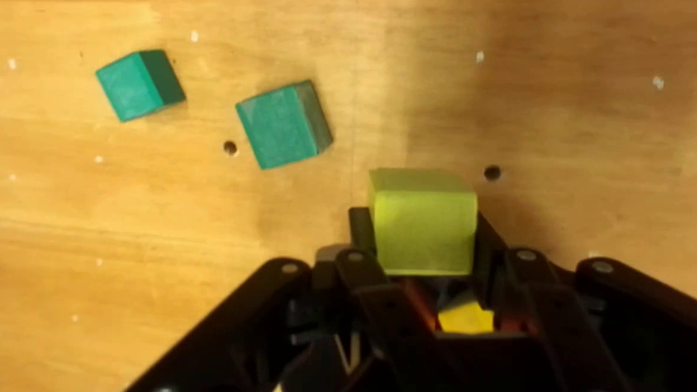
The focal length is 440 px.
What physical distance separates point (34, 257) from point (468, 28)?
37.1cm

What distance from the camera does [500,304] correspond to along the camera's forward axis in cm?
13.7

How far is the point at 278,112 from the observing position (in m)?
0.230

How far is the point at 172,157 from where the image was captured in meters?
0.289

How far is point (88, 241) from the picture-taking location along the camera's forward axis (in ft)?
1.097

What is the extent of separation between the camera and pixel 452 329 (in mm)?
247

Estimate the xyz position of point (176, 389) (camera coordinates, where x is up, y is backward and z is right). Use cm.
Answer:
(-3.5, -7.7, -3.1)

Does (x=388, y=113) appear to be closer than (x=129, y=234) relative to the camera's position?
Yes

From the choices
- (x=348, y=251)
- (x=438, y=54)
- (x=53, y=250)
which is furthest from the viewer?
(x=53, y=250)

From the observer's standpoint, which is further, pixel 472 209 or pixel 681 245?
pixel 681 245

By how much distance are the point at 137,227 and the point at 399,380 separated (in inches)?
11.64

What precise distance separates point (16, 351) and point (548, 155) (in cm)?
48.7

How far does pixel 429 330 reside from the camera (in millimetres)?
88

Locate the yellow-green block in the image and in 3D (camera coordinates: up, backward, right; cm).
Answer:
(424,230), at (-1.2, -15.0, 2.6)

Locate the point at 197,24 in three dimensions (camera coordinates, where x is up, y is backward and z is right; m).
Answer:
(0.099, -0.252, -0.087)

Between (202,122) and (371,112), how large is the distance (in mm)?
109

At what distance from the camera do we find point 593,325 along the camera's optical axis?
91 millimetres

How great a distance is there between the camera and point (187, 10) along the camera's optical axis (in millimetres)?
251
